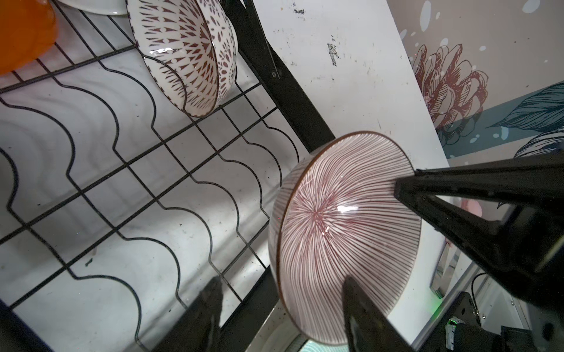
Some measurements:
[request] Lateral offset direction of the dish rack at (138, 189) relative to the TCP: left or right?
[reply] left
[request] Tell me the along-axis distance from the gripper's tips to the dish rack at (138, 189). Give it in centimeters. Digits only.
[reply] 9.5
